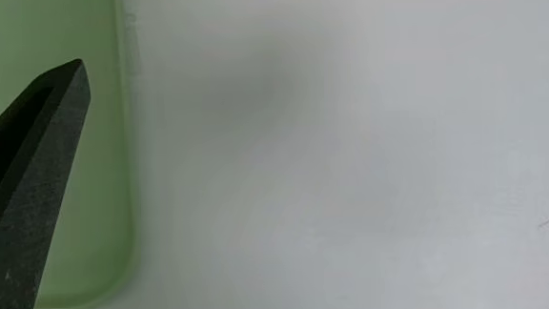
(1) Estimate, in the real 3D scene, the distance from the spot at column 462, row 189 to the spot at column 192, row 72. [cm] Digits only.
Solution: 14.3
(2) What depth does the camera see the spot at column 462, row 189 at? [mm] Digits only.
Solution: 298
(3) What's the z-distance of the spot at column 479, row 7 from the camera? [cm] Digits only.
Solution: 30.0
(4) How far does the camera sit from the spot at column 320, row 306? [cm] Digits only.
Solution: 29.9
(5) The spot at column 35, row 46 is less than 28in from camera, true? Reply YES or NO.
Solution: YES.
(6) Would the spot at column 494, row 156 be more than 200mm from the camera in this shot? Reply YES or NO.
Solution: YES.
